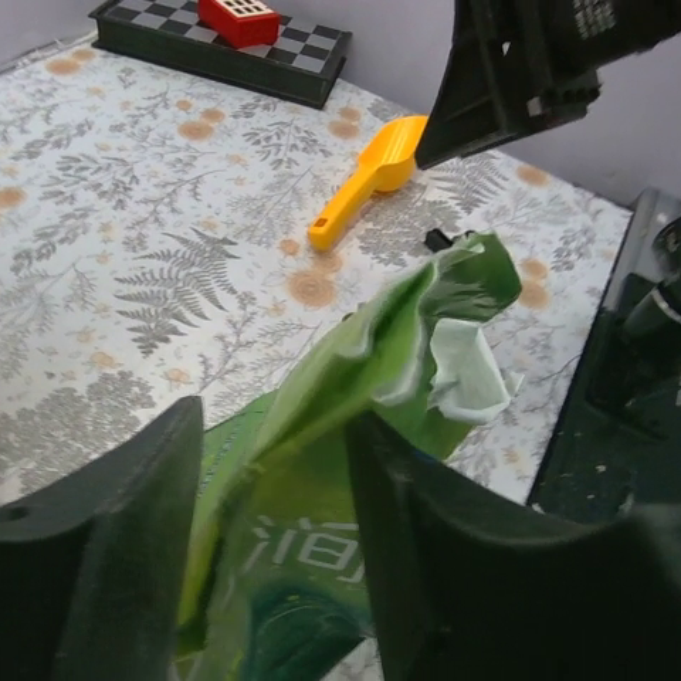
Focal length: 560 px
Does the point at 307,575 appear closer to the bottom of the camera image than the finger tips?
yes
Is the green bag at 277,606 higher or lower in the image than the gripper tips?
lower
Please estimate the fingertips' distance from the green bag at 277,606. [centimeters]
9.0cm
